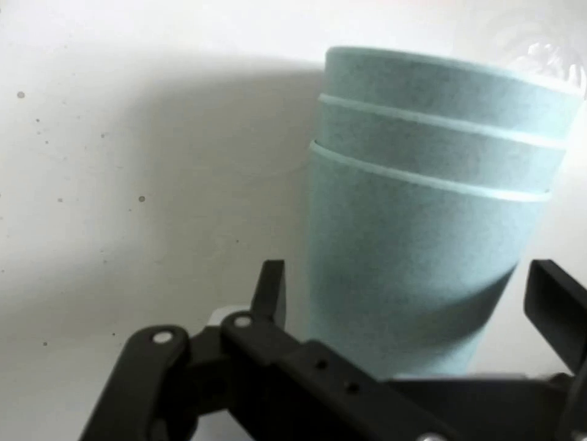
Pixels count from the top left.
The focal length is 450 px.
The segment joining the white kitchen counter seen at 173,244 and the spot at pixel 262,304 has a length of 9 cm.
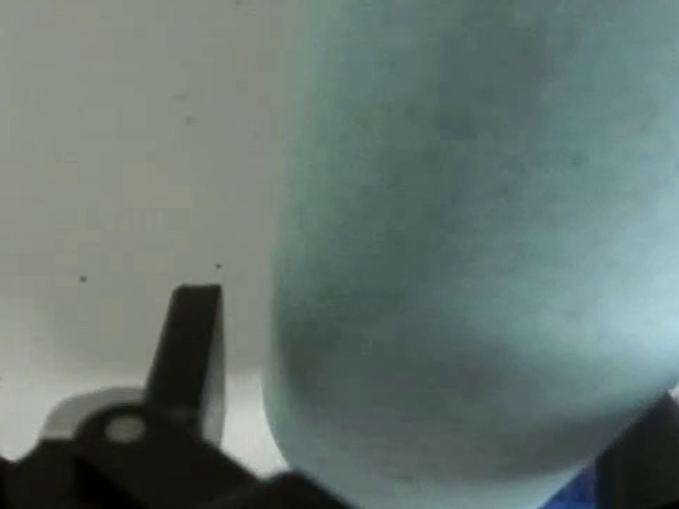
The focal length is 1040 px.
The segment joining the spot at pixel 188,122 and the spot at pixel 232,431 has a length of 8 cm.
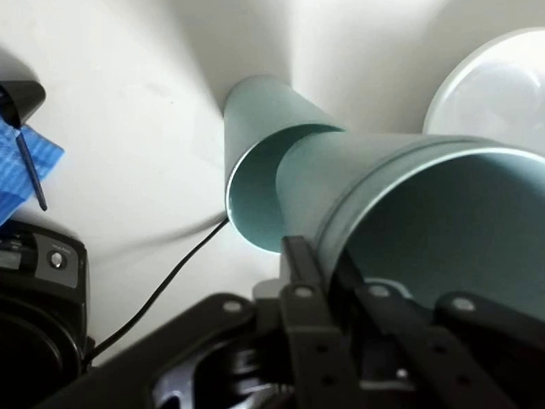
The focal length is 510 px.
The segment joining the spot at pixel 207,168 and the spot at pixel 1,246 has a length of 18 cm.
